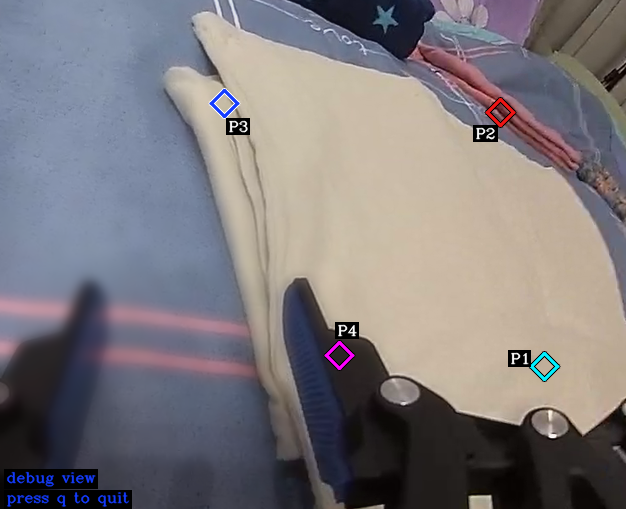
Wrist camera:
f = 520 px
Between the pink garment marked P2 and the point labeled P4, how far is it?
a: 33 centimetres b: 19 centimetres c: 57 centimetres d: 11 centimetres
c
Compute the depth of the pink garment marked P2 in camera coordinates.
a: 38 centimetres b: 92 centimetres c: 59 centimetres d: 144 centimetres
c
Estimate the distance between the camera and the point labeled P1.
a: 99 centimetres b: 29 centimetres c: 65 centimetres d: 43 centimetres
b
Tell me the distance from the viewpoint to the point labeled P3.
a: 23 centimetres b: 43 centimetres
a
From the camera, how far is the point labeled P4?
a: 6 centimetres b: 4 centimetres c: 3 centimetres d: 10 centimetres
d
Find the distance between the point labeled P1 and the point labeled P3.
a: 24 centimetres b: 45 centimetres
a
